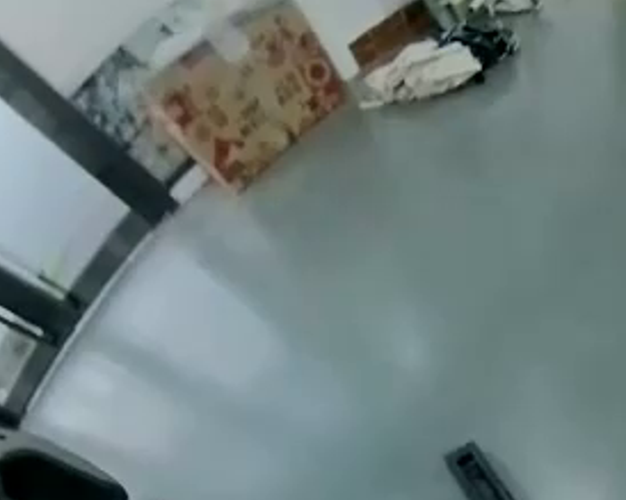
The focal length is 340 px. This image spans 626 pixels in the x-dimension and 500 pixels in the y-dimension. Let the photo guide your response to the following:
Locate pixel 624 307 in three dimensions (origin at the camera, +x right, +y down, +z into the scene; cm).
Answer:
(42.5, 4.7, 36.5)

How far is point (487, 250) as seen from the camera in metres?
0.564

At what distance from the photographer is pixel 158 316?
111.2cm

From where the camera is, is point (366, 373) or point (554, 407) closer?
point (554, 407)

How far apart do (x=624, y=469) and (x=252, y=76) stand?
4.656ft

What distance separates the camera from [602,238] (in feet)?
1.496

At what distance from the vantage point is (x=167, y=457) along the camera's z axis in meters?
0.661

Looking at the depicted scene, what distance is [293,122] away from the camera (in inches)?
53.79

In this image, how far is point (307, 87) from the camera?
1345 millimetres

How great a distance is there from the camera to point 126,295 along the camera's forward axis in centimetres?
144.5

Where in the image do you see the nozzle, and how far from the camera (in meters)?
[492,496], 0.293 meters

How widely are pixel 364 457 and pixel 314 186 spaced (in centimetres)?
79.3

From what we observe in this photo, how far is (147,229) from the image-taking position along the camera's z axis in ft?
5.565

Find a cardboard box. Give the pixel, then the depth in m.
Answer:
(238, 85), 1.231 m

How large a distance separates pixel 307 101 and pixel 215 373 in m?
1.062

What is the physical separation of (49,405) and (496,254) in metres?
1.934

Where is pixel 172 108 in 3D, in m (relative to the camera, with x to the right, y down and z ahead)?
(-0.458, -0.482, 1.160)

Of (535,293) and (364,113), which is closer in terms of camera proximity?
(535,293)
